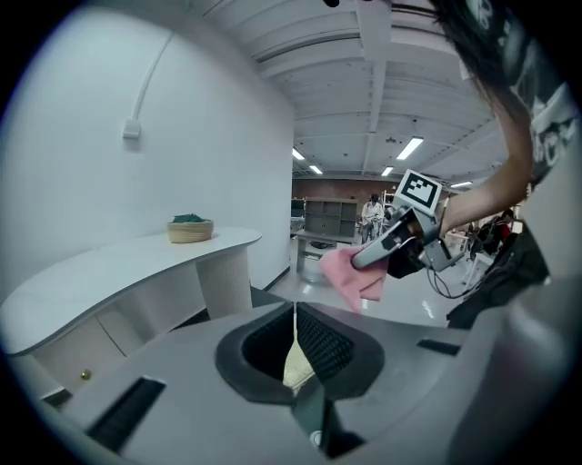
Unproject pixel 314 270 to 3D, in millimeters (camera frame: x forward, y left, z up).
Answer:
(2520, -454, -694)

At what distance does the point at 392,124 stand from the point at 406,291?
9.676 ft

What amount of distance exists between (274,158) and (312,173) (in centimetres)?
386.7

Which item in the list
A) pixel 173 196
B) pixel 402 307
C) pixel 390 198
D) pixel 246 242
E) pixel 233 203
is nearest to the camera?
pixel 246 242

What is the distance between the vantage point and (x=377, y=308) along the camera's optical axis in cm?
145.8

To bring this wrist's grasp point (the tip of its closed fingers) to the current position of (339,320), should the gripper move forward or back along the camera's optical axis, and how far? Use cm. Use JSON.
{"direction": "back", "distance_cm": 3.9}

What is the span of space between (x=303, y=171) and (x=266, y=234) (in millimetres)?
3908

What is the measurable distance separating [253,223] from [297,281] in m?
1.231

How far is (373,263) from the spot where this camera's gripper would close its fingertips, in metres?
0.164

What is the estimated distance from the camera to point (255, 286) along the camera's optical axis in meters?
1.575

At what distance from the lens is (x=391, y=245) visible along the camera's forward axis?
18.0cm

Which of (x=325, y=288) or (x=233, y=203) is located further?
(x=325, y=288)

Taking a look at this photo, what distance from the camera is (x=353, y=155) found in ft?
11.943

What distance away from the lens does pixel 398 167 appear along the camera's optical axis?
145.86 inches

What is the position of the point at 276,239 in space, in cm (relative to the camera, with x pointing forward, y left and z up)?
(194.7, 19.0, -8.2)

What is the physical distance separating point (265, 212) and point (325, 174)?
4232mm

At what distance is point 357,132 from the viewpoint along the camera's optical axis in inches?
89.58

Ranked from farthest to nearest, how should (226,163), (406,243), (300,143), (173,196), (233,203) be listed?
(300,143)
(233,203)
(226,163)
(173,196)
(406,243)

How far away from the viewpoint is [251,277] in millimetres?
1497

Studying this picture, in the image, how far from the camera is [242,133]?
1.073m

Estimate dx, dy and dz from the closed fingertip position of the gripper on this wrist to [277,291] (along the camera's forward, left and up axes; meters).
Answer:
(1.767, 0.185, -0.774)

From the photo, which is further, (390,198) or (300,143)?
(390,198)

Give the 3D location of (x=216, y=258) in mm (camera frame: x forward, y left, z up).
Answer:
(571, 330, -112)

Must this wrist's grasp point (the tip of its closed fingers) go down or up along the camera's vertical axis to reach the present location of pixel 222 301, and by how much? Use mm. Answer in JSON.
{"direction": "down", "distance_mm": 304}

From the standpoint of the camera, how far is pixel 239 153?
110.8cm

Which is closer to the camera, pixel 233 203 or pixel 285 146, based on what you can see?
pixel 233 203

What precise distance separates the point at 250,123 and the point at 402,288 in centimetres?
307.8
